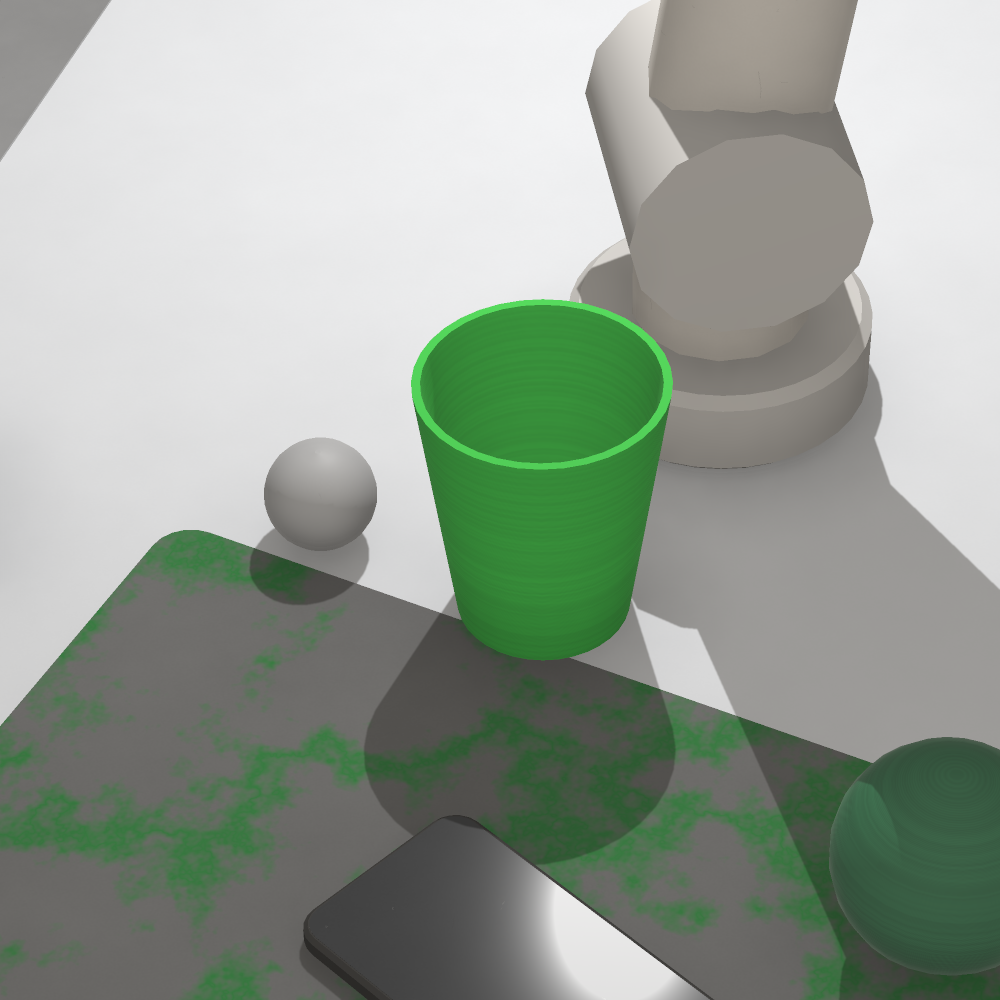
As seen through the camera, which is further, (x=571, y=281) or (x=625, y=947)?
(x=571, y=281)

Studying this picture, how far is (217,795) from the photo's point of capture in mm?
1127

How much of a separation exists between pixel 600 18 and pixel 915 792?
20.59 inches

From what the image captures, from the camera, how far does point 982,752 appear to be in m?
1.042

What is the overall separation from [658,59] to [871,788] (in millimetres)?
280

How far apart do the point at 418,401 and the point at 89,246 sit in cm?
27.0

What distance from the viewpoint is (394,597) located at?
3.922ft

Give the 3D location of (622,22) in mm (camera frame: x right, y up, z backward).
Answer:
(44, 170, -1222)

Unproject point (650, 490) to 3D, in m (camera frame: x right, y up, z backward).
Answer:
(0.050, 0.003, -1.140)

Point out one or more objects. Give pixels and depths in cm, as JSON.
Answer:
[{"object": "ball", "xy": [320, 494], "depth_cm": 118.6}]

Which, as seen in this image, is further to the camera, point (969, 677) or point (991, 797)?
point (969, 677)

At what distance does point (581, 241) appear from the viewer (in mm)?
1342

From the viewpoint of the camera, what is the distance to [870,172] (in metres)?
1.372

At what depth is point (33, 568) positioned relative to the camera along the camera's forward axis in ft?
3.969

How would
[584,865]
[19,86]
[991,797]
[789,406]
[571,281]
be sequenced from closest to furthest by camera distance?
1. [991,797]
2. [584,865]
3. [789,406]
4. [571,281]
5. [19,86]

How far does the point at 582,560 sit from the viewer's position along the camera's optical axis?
1134 millimetres

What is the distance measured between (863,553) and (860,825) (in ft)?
0.630

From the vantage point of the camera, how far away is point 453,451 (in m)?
1.105
